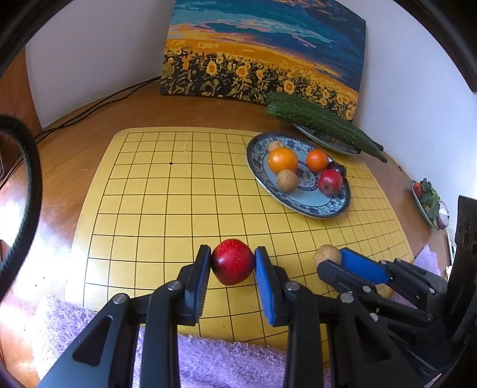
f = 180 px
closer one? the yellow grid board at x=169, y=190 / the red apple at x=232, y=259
The red apple
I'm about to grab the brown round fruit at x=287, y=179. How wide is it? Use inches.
1.0 in
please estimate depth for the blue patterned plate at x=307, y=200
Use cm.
19.9 cm
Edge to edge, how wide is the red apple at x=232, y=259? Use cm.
2.8 cm
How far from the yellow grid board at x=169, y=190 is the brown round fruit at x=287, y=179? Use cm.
11.9 cm
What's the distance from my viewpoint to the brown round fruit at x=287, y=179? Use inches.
7.1 in
